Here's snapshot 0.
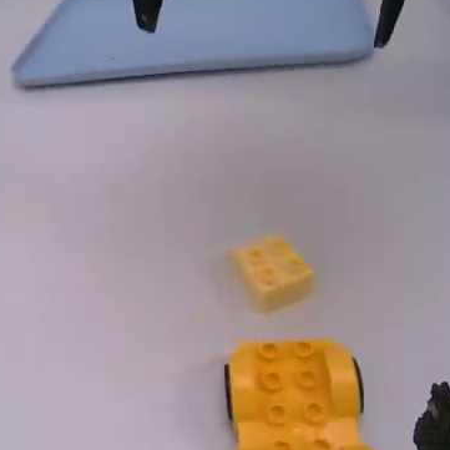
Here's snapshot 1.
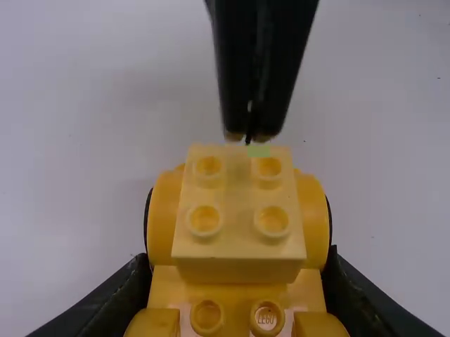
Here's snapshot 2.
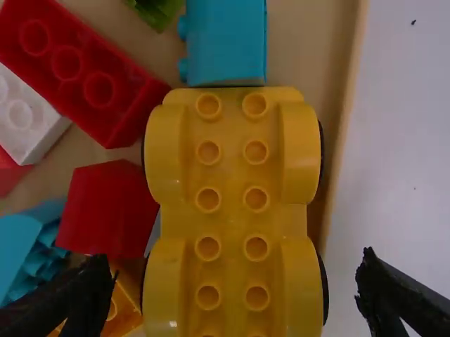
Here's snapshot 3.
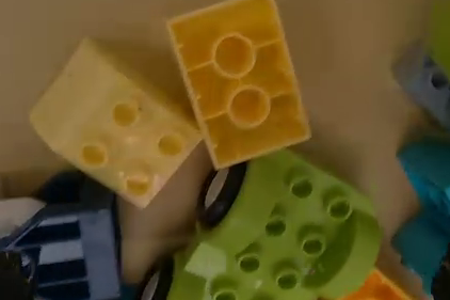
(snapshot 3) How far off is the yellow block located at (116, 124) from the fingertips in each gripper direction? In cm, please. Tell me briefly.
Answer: 3.5 cm left, 1.6 cm up and 4.6 cm forward to reach the yellow block located at (116, 124).
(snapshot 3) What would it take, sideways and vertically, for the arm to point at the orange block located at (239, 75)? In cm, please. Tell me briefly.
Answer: The move is 0.3 cm right and 3.0 cm up.
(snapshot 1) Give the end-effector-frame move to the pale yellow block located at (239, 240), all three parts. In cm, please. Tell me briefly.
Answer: 0.2 cm right, 2.9 cm up and 1.8 cm back.
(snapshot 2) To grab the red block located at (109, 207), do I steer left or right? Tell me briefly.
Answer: Left.
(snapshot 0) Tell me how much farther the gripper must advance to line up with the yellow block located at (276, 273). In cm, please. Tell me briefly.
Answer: 16.5 cm along the approach axis.
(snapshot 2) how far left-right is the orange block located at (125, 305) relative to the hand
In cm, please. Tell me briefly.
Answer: Probably 4.4 cm left.
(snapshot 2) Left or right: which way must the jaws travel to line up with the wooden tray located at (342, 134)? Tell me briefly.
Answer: Right!
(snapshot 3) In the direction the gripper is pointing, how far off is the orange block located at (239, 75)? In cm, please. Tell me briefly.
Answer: 5.3 cm in the pointing direction.
